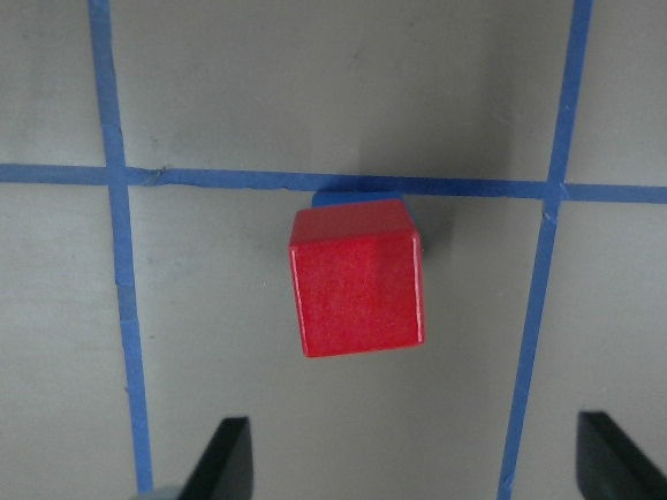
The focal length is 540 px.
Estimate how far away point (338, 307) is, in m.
0.208
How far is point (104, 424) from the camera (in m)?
0.325
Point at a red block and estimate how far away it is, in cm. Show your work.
Location: (354, 252)
Opposite edges: (294, 284), (421, 270)
Apparent size = √((421 − 294)² + (284 − 270)²) = 128 px
True size ≈ 4.9 cm
Distance = focal length × true size ÷ apparent size = 540 × 4.9 ÷ 128 = 20.7 cm
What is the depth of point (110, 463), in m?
0.334
